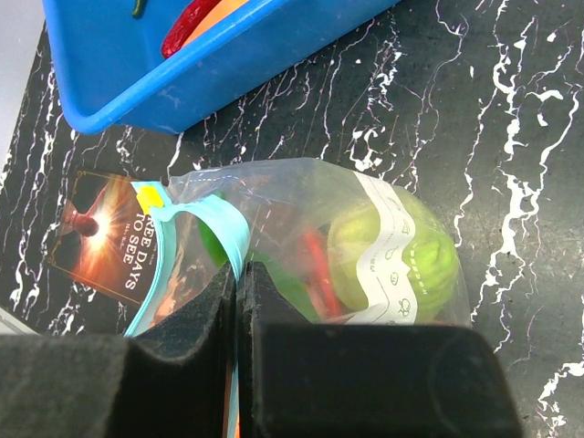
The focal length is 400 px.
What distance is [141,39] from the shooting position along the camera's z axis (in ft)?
1.653

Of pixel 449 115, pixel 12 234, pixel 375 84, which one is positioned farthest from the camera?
pixel 12 234

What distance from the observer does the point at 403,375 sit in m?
0.032

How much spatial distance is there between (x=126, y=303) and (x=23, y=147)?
0.336 m

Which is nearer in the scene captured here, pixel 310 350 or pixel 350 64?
pixel 310 350

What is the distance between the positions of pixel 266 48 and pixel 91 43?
215 mm

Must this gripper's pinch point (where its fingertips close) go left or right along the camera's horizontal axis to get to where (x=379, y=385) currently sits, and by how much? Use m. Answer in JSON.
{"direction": "right", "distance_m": 0.027}

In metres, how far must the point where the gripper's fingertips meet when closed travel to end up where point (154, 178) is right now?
0.365

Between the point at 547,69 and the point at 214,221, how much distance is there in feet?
1.057

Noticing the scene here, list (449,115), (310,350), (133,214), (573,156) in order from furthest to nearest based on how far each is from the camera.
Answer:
(133,214) > (449,115) > (573,156) > (310,350)

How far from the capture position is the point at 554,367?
303mm

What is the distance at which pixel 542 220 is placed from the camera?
0.318 meters

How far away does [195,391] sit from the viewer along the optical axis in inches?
2.34

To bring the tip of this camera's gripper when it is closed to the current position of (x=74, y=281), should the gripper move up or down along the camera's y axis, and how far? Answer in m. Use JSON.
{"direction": "down", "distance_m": 0.065}

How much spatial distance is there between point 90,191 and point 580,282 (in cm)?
53.0

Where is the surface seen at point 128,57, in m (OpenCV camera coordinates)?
(-0.202, -0.199, 0.472)

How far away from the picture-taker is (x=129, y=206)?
1.560 feet

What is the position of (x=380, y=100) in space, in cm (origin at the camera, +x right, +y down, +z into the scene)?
(8.2, -11.1, 37.9)

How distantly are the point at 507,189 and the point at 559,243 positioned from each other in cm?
5.4

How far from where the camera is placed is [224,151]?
44.0 centimetres

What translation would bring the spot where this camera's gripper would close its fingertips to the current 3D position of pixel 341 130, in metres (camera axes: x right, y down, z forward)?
(0.067, -0.105, 0.242)

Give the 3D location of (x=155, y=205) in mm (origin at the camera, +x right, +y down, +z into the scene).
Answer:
(-67, -6, 189)

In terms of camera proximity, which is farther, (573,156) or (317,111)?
(317,111)

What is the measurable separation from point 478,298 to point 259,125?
267 mm

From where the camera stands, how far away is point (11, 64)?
605 mm

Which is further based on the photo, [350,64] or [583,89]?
[350,64]

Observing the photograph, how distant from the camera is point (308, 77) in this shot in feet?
1.348
